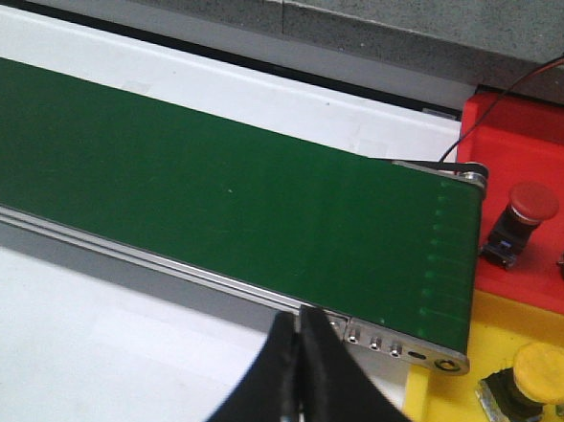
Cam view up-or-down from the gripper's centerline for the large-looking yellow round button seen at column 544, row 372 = down
